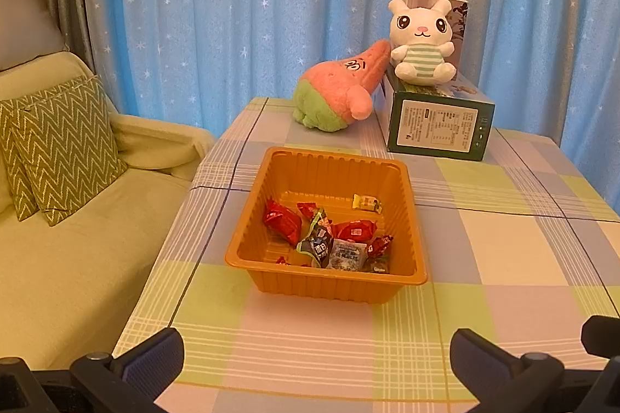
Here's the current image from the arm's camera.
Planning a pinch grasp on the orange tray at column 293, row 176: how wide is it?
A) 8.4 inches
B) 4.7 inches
A
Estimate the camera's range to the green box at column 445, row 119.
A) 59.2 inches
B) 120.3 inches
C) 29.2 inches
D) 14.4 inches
C
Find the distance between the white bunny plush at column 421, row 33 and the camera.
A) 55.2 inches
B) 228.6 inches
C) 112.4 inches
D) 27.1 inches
D
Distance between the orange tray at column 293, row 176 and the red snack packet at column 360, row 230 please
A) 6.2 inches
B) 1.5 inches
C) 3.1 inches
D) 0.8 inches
A
